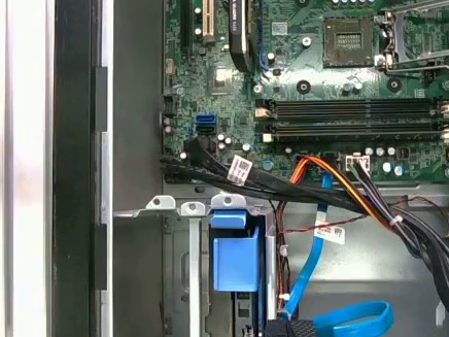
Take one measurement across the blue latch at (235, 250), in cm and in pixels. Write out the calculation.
Physical size ~ 4.0 cm
Edge pixels: (235, 210), (235, 291)
Apparent size = 291 - 210 = 81 px
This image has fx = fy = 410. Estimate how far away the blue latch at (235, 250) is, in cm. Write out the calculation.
Distance = focal length * physical size / apparent size = 410 * 4.0 / 81 = 20.2 cm
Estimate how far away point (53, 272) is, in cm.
19.0
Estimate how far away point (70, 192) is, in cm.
19.1
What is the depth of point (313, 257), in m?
0.284
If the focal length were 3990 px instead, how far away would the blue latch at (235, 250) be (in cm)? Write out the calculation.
Distance = focal length * physical size / apparent size = 3990 * 4.0 / 81 = 197.0 cm
